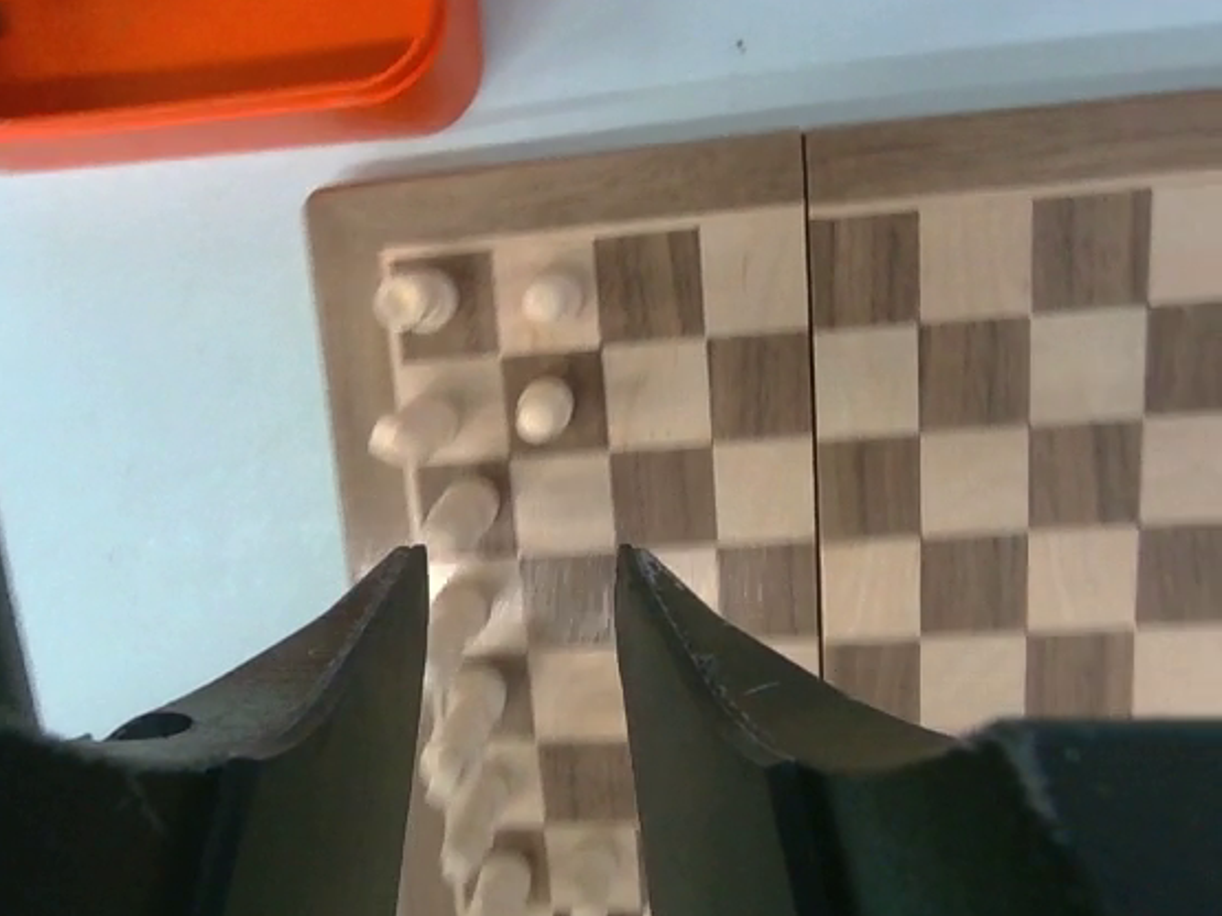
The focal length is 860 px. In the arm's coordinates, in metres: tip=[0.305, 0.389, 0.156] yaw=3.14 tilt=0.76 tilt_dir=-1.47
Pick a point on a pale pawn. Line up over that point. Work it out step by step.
Pale pawn: at (417, 300)
Where the gripper would land: (561, 472)
Gap right in the image ≈ -0.035 m
Gap up in the image ≈ 0.050 m
Image right, in the arm's axes = (cos(yaw), sin(yaw)) = (cos(3.14), sin(3.14)) = (-1.000, 0.002)
Image up, in the arm's axes = (-sin(yaw), cos(yaw)) = (-0.002, -1.000)
Move = gap right × image right + gap up × image up = -0.035 × (-1.000, 0.002) + 0.050 × (-0.002, -1.000) = (0.035, -0.050) m
New position = tip + move = (0.305, 0.389) + (0.035, -0.050) = (0.340, 0.339) m
Length of the move = √(0.035² + (-0.050)²) = 0.061 m
Lined up before the move (within 0.02 m)? 0.061 ≥ 0.02, so no
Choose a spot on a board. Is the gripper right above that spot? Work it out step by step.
Board: at (906, 415)
Where the gripper would land: (561, 472)
Gap right in the image ≈ 0.098 m
Gap up in the image ≈ 0.018 m
Image right, in the arm's axes = (cos(yaw), sin(yaw)) = (cos(3.14), sin(3.14)) = (-1.000, 0.002)
Image up, in the arm's axes = (-sin(yaw), cos(yaw)) = (-0.002, -1.000)
Move = gap right × image right + gap up × image up = 0.098 × (-1.000, 0.002) + 0.018 × (-0.002, -1.000) = (-0.098, -0.018) m
New position = tip + move = (0.305, 0.389) + (-0.098, -0.018) = (0.207, 0.371) m
Length of the move = √((-0.098)² + (-0.018)²) = 0.100 m
Lined up (within 0.02 m)? 0.100 ≥ 0.02, so no
